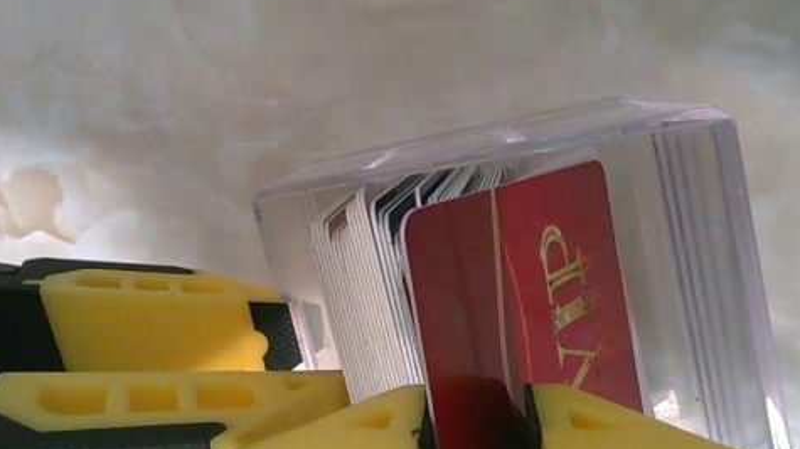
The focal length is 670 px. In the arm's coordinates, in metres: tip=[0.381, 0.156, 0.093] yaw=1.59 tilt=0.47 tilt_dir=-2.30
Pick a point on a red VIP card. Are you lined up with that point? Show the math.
Red VIP card: pixel (516, 278)
Spot straight below the gripper: (484, 418)
Error right in the picture ≈ 0.002 m
Error up in the picture ≈ 0.018 m
Picture right, in the arm's axes = (cos(yaw), sin(yaw)) = (cos(1.59), sin(1.59)) = (-0.019, 1.000)
Picture up, in the arm's axes = (-sin(yaw), cos(yaw)) = (-1.000, -0.019)
Move = error right × picture right + error up × picture up = 0.002 × (-0.019, 1.000) + 0.018 × (-1.000, -0.019) = (-0.018, 0.002) m
New position = tip + move = (0.381, 0.156) + (-0.018, 0.002) = (0.363, 0.158) m
Distance to move = √((-0.018)² + 0.002²) = 0.018 m
Lined up (within 0.02 m)? 0.018 < 0.02, so yes
